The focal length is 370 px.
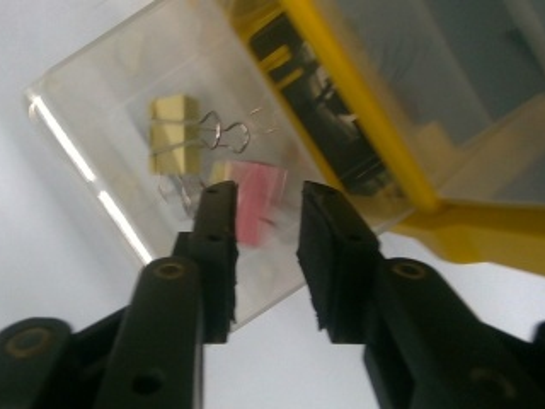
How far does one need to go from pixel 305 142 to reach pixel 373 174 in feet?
0.15

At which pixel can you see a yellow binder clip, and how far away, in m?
(172,133), 0.193 m

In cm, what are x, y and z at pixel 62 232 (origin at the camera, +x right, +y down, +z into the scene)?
(-13.4, 1.8, 22.4)

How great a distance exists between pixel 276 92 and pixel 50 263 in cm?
17.7

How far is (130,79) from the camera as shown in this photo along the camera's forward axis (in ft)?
0.74

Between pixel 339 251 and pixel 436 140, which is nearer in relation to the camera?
pixel 339 251

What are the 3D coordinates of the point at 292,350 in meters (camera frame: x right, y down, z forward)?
(0.013, 0.101, 0.259)

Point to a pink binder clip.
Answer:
[254, 205]

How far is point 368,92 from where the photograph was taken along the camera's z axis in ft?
0.43

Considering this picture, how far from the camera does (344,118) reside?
0.23 meters

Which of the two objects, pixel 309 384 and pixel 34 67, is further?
pixel 309 384

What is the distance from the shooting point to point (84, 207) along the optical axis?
0.740 feet

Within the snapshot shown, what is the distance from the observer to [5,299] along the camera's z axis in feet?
0.72

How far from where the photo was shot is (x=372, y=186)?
224 mm

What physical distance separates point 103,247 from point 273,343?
0.13 meters

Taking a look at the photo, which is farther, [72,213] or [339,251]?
[72,213]

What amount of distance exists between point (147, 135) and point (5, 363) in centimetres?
19.7

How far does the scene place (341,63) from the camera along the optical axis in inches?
5.04

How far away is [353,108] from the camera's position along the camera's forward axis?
0.452ft
